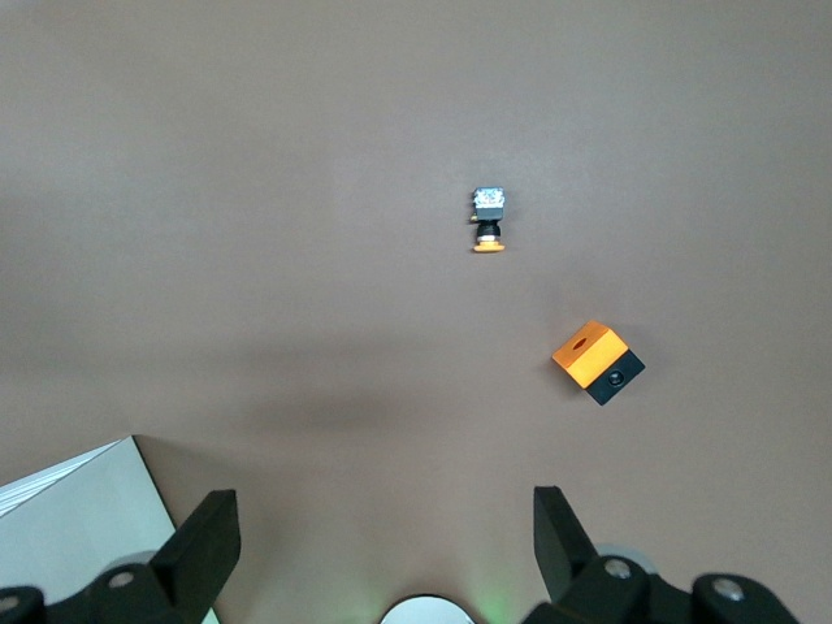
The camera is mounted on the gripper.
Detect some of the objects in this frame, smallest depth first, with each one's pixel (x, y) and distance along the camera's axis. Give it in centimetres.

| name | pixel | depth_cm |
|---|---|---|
| orange and black block | [596, 356] | 59.3 |
| small toy figure | [489, 202] | 61.7 |

